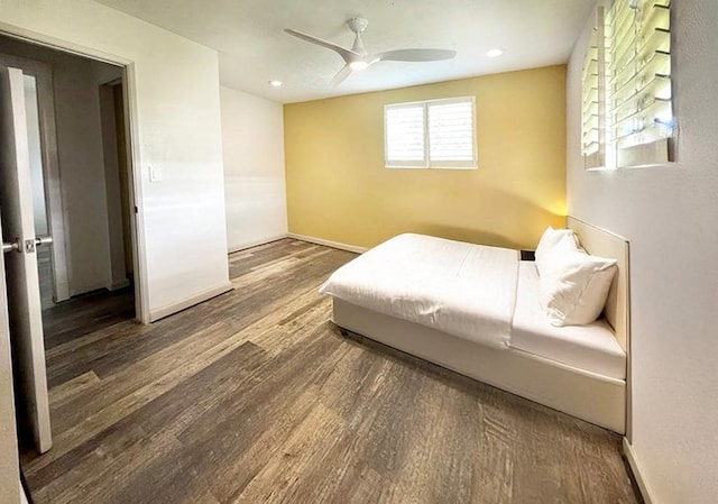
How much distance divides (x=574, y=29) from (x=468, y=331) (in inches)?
103

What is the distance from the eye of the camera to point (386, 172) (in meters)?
5.00

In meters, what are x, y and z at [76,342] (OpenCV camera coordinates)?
(-2.15, 0.69, 2.61)

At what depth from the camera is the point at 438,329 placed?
7.20 ft

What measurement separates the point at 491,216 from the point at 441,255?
4.29 feet

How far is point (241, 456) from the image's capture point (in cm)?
158

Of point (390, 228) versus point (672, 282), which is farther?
point (390, 228)

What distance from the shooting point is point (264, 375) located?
7.22 ft

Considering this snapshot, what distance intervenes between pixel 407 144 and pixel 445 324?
3.24 m

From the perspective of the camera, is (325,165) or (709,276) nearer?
(709,276)

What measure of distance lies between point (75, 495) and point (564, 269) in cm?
259

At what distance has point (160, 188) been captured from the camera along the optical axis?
9.72 feet

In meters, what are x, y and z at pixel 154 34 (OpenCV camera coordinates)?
(-1.67, -1.78, 2.79)

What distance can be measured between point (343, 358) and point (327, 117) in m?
4.24

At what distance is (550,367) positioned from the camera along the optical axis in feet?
6.01

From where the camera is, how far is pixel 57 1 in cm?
221

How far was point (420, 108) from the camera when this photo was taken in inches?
178

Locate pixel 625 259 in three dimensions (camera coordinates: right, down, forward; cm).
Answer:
(129, 4, 165)

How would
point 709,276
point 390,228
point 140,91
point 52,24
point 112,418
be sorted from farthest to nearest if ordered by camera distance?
point 390,228 > point 140,91 > point 52,24 > point 112,418 > point 709,276

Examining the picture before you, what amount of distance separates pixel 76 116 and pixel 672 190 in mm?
4764

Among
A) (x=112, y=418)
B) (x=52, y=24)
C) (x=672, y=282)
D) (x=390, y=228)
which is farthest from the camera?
(x=390, y=228)

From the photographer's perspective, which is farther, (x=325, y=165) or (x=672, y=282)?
(x=325, y=165)

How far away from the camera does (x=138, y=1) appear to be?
7.78 feet
